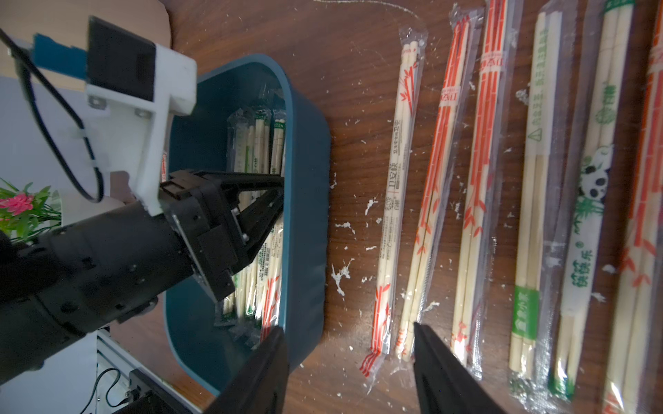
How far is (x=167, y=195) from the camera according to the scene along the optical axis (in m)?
0.144

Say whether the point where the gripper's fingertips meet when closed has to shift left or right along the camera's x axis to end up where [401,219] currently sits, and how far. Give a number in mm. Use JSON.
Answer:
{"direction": "right", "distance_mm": 46}

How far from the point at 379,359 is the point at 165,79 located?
23.4 centimetres

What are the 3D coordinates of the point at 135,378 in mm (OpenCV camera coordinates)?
(-342, 267, 393)

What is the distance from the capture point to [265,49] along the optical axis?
0.278 meters

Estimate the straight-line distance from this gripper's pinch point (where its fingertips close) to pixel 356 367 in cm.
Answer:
13.0

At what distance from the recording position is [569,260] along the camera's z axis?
133mm

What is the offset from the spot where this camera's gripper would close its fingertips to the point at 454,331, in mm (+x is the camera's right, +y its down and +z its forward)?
(77, 29, 68)

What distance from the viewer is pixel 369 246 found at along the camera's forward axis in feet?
0.652

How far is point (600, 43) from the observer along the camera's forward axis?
0.428 feet

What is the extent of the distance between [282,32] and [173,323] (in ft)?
1.014

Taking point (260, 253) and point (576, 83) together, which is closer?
point (576, 83)

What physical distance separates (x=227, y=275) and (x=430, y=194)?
15.2cm

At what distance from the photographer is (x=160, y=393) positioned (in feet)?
1.152

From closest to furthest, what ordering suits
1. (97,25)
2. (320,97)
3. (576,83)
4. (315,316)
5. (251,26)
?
(97,25)
(576,83)
(315,316)
(320,97)
(251,26)

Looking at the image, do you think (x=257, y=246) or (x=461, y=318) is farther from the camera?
(x=257, y=246)

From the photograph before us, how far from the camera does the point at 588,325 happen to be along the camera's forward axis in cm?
13.1

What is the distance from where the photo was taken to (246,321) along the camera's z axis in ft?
0.823

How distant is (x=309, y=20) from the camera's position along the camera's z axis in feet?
0.803

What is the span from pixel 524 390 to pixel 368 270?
0.388 ft

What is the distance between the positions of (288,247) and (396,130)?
0.386ft

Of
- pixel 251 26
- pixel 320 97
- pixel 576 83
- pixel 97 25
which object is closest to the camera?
pixel 97 25

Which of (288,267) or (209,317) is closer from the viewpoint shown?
(288,267)

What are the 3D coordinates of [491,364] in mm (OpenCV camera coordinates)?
(101, 95, 153)

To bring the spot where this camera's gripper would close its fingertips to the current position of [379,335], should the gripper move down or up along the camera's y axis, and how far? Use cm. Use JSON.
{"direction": "down", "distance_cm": 4.5}

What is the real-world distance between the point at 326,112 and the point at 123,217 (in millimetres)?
173

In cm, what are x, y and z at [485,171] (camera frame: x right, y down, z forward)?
(9.8, -2.3, 15.5)
